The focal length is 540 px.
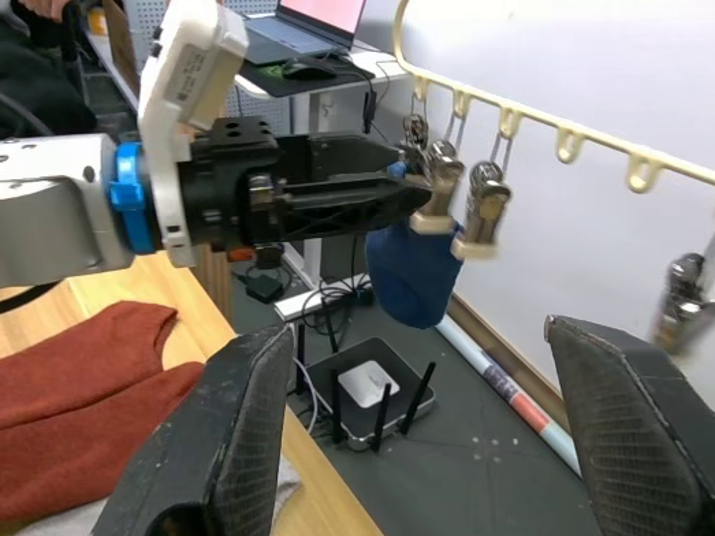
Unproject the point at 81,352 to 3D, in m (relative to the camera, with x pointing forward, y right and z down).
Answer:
(0.431, -0.222, 0.068)

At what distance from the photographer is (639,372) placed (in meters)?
0.073

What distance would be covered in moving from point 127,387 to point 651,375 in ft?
1.359

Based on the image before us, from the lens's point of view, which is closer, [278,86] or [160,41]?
[160,41]

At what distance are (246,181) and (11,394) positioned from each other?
0.939ft

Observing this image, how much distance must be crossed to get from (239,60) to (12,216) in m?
0.113

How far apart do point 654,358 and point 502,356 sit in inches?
48.35

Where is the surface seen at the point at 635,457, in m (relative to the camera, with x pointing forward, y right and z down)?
(0.070, 0.038, 0.026)

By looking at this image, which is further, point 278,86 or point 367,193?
point 278,86

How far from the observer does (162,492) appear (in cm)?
6.2

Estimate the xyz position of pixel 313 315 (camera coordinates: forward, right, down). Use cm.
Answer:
(134.8, -10.9, 12.0)

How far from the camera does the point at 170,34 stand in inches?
7.82

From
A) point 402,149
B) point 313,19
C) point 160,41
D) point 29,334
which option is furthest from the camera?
point 313,19

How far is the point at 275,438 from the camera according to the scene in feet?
0.293

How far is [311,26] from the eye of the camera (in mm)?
1361

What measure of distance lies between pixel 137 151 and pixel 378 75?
3.241ft

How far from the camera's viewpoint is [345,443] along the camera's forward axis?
3.540ft

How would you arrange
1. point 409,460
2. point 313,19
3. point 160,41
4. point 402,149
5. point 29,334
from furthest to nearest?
1. point 313,19
2. point 409,460
3. point 29,334
4. point 402,149
5. point 160,41

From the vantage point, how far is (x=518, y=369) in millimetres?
1209

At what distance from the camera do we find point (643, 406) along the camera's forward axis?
69 millimetres

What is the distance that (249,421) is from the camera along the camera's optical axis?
0.074m

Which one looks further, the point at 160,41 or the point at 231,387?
the point at 160,41

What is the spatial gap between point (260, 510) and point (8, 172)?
0.209m
